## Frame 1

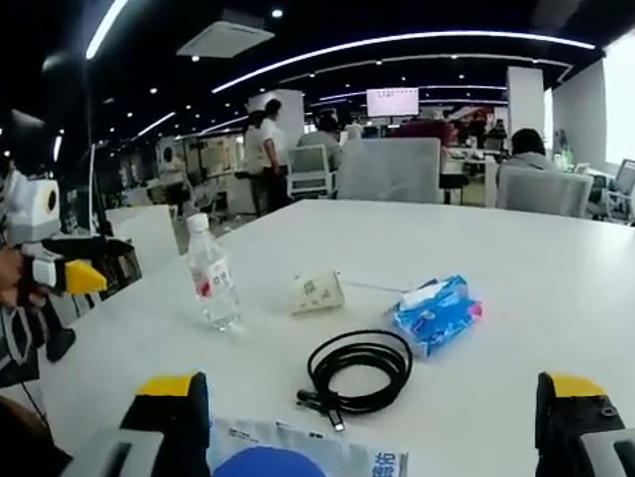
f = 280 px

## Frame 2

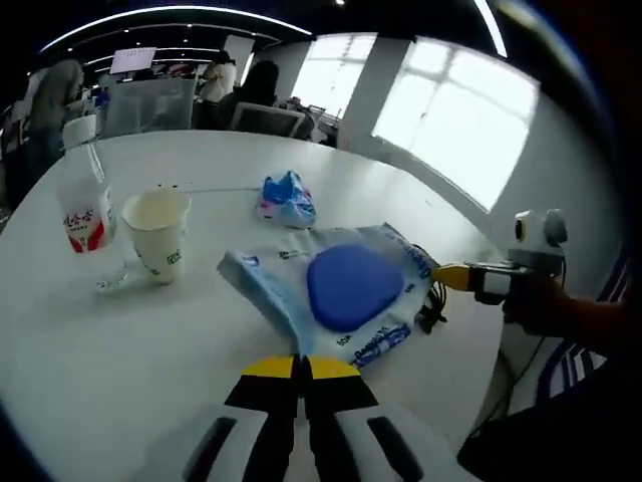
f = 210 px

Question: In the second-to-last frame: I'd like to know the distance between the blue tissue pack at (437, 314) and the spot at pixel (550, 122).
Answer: Around 685.0 centimeters, point to point.

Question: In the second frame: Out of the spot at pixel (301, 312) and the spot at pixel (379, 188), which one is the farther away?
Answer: My answer is the spot at pixel (379, 188).

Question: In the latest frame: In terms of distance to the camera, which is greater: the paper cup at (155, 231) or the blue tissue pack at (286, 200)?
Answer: My answer is the blue tissue pack.

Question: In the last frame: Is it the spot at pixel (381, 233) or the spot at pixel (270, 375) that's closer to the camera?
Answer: It looks like the spot at pixel (270, 375) is nearer.

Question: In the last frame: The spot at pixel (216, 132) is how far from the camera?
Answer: Looks like 74.0 centimeters.

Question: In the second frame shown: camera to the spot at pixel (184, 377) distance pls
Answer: About 14.1 centimeters.

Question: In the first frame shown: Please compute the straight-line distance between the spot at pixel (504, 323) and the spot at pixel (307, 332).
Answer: roughly 29.0 centimeters

